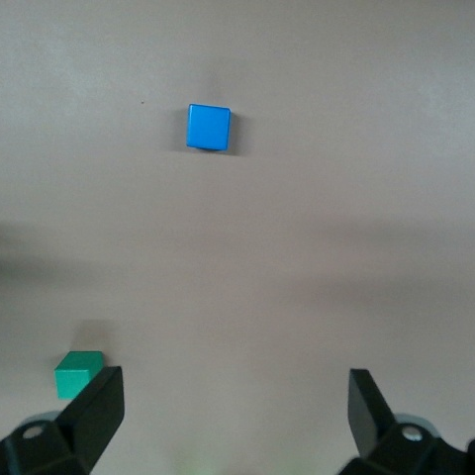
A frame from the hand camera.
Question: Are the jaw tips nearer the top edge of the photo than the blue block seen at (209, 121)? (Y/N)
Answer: N.

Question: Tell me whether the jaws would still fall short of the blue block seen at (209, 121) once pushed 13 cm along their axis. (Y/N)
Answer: Y

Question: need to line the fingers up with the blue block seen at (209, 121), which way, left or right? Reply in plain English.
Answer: Left for the blue block seen at (209, 121).

